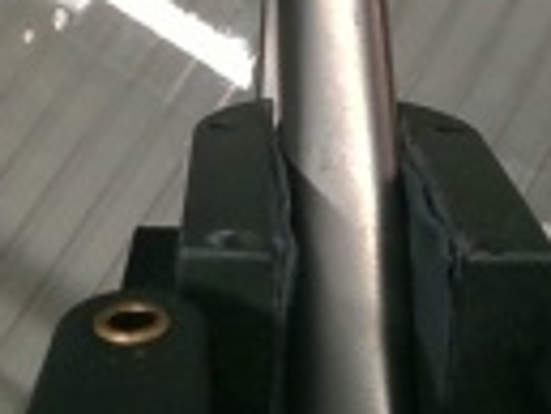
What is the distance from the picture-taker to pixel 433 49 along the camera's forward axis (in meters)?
0.198

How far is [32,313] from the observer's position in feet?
0.610

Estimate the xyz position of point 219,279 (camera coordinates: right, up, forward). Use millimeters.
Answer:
(-5, -6, 77)

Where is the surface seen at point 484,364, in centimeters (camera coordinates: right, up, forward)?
(1.7, -1.3, 7.9)

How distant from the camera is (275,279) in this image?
7.8 cm

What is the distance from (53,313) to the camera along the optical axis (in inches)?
7.32

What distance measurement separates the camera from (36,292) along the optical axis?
0.187m

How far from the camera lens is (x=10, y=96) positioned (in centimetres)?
19.4

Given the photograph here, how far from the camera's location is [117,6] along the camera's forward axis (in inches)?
7.79

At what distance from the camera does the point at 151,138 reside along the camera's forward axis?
7.57 inches

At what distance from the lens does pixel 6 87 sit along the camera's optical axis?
194 mm

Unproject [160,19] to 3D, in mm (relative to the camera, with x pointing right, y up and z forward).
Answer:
(-25, 41, 197)
